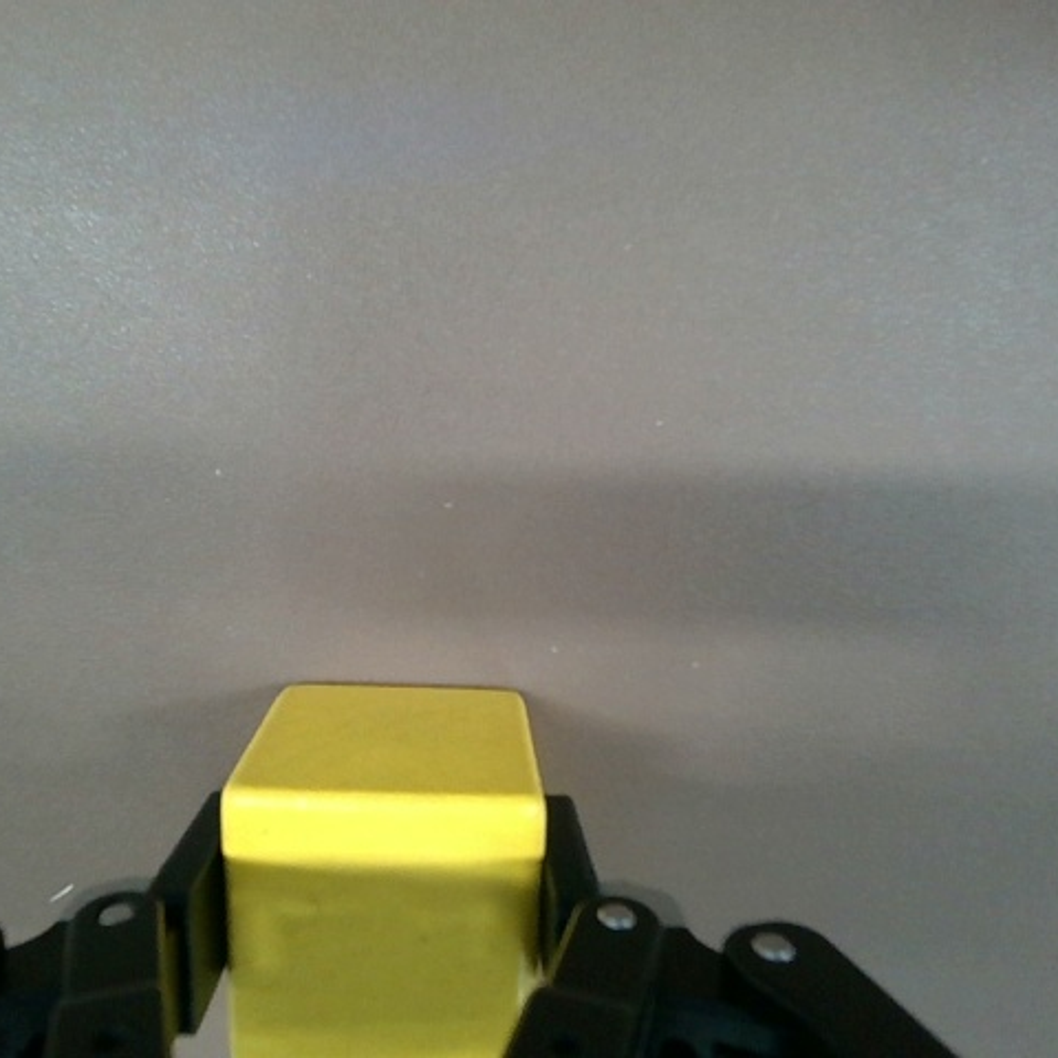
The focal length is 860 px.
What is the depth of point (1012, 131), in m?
0.15
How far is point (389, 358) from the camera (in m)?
0.16
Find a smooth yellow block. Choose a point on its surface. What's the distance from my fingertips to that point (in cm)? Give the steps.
Where the fingertips would meet: at (396, 843), depth ≈ 16.4 cm
Smooth yellow block: at (382, 805), depth ≈ 12.8 cm
Forward = object depth - fingertip depth = 12.8 - 16.4 = -3.6 cm
Right of the fingertips ≈ 0.0 cm
Down from the fingertips ≈ -1.9 cm
Total distance = √(forward² + right² + down²) = √((-3.6)² + 0.0² + (-1.9)²) = 4.1 cm
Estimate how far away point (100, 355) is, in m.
0.16
